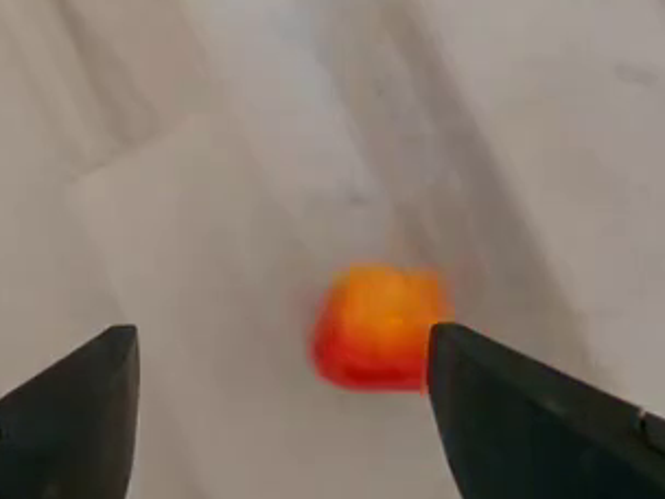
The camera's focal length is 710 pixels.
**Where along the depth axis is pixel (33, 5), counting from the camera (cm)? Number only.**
16.5

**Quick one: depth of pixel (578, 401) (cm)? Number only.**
8.3

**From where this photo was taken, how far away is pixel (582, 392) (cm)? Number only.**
8.6

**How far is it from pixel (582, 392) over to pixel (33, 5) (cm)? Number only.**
15.0

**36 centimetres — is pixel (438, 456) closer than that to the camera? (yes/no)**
yes

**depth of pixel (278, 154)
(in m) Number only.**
0.165

